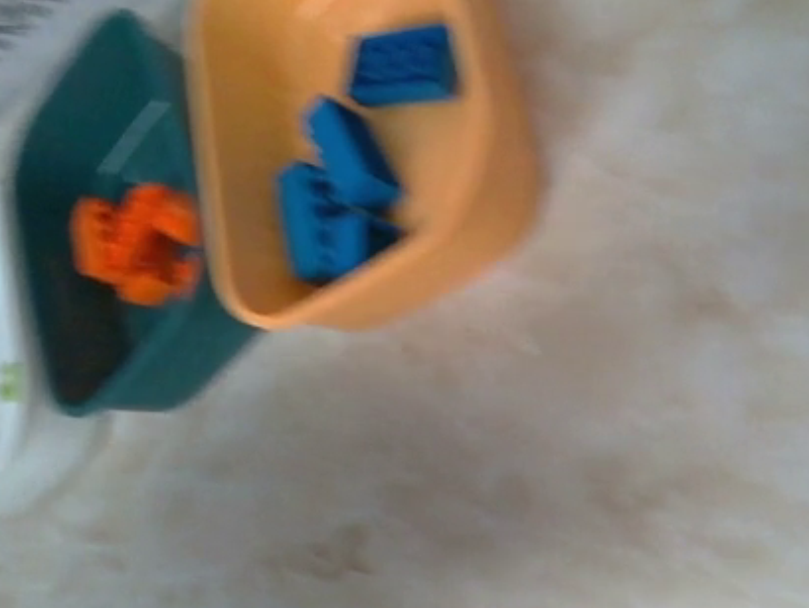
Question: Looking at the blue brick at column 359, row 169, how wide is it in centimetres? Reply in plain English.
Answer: The span of the blue brick at column 359, row 169 from edge to edge is 2.9 centimetres.

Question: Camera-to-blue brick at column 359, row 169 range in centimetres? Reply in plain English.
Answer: By my estimate, the blue brick at column 359, row 169 is 38.0 centimetres from the camera.

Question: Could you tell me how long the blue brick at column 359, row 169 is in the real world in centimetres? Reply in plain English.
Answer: The maximum extent of the blue brick at column 359, row 169 is roughly 6.6 centimetres.

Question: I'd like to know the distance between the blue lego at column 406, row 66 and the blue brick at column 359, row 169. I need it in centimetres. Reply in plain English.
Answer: The distance of the blue lego at column 406, row 66 from the blue brick at column 359, row 169 is about 6.0 centimetres.

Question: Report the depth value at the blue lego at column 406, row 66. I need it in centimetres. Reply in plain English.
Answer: The scene depth at the blue lego at column 406, row 66 is 39.0 centimetres.

